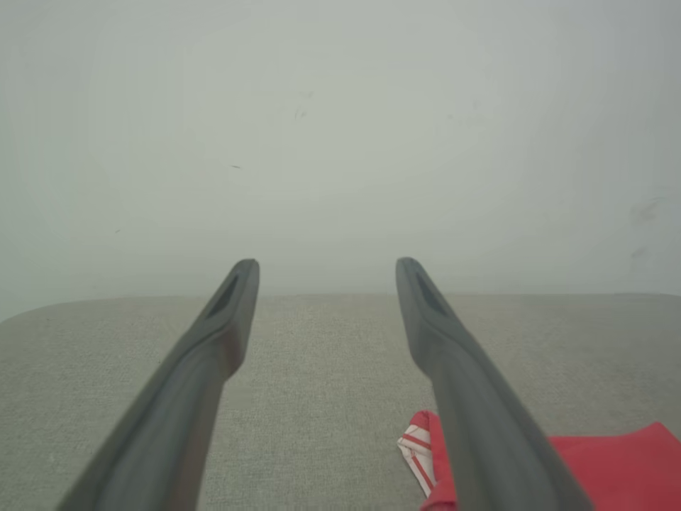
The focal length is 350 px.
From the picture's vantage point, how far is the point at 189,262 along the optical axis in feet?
2.078

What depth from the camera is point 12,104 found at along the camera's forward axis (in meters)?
0.506

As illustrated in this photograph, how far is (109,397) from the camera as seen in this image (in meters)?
0.304

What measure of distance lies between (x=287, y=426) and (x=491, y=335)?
269mm

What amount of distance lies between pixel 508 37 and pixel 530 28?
1.60 inches

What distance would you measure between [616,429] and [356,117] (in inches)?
20.54

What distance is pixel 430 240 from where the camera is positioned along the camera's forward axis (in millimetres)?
677

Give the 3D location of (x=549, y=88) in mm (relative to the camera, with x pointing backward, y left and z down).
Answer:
(-600, -373, -298)

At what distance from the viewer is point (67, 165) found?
1.804ft

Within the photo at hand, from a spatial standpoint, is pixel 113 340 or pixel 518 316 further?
pixel 518 316

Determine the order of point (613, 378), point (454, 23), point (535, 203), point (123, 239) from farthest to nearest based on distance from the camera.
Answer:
point (535, 203) > point (123, 239) > point (454, 23) > point (613, 378)

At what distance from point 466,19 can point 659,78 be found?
0.408 meters

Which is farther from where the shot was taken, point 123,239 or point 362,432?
point 123,239

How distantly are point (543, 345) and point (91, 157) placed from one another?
2.317 feet

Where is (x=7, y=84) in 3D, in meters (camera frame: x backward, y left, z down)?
(-0.496, 0.504, -0.258)

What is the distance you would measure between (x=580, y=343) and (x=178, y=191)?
62.6cm

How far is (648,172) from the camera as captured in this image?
2.250 ft

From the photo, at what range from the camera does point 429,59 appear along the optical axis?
56.0 centimetres

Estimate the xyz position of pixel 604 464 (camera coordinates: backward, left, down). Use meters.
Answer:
(-0.250, -0.194, 0.154)

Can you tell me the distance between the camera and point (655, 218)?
72.8cm

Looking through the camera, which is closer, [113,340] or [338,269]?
[113,340]

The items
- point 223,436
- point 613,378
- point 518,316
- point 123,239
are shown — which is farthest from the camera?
point 123,239

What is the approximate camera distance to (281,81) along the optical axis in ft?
1.791
